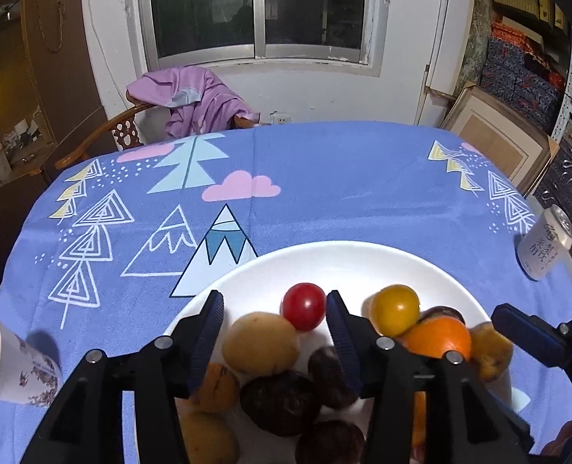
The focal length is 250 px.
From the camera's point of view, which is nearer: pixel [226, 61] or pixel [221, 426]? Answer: Pixel [221, 426].
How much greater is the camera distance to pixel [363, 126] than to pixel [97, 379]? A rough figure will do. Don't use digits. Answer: Thirty-three centimetres.
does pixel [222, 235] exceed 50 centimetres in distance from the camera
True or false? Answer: False.
